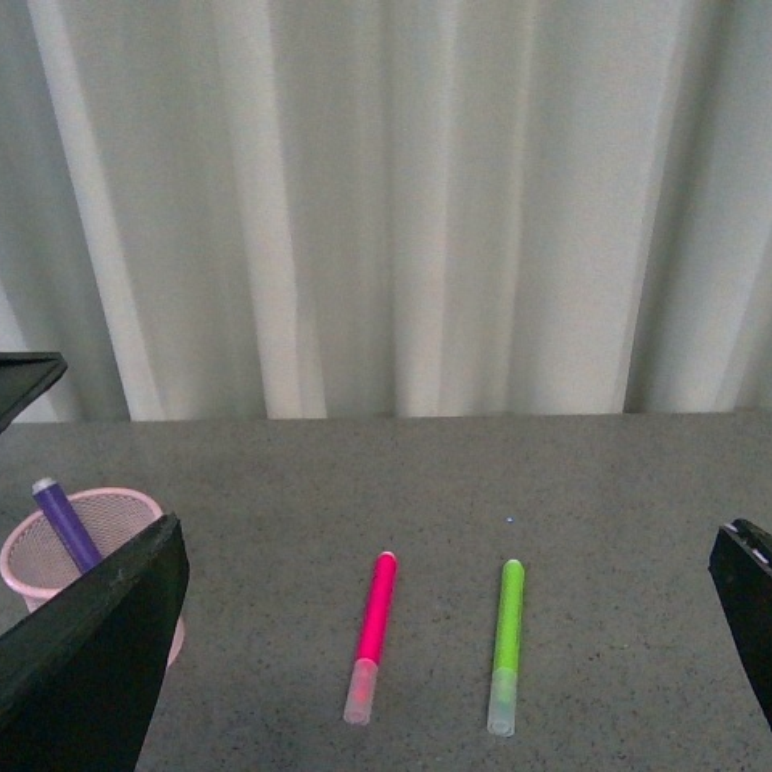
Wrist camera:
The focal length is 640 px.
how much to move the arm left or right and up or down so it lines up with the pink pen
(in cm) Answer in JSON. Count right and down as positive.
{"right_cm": -1.5, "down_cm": 27.6}
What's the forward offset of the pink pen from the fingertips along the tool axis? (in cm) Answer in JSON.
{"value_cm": 22.6}
